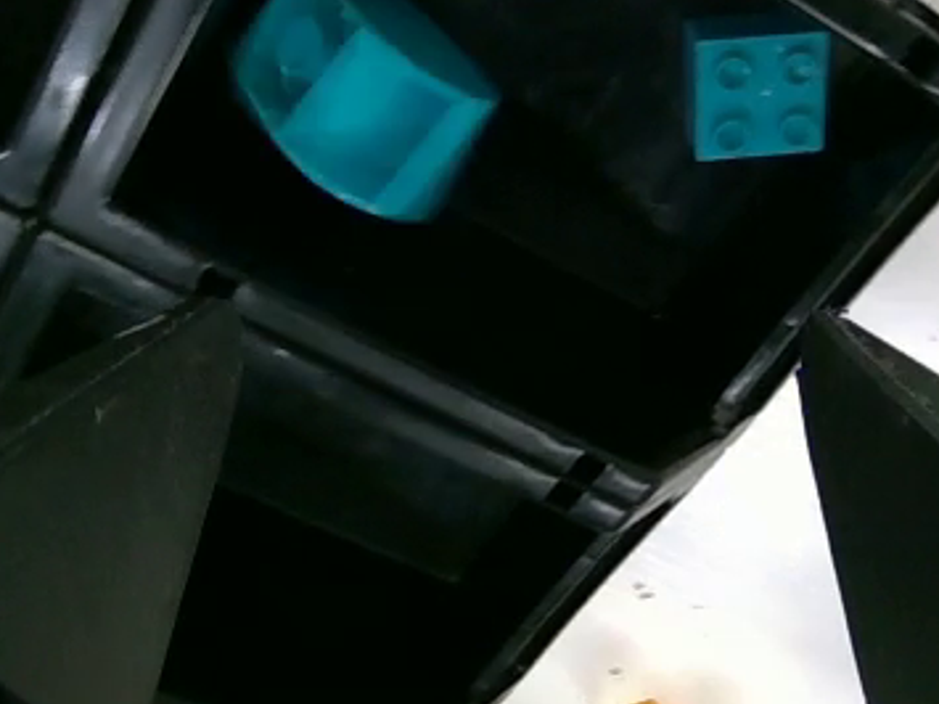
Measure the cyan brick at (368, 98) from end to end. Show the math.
Actual size: about 5.6 cm
Opposite edges: (253, 21), (462, 161)
Size in the image = sqrt((462 - 253)^2 + (161 - 21)^2) = 252 px
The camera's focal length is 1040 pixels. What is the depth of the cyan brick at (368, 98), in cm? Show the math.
Depth = focal length * actual size / size in the image = 1040 * 5.6 / 252 = 23.1 cm
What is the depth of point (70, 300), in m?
0.206
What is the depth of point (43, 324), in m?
0.209
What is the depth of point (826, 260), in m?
0.254
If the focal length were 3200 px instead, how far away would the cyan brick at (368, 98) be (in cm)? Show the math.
Depth = focal length * actual size / size in the image = 3200 * 5.6 / 252 = 71.1 cm
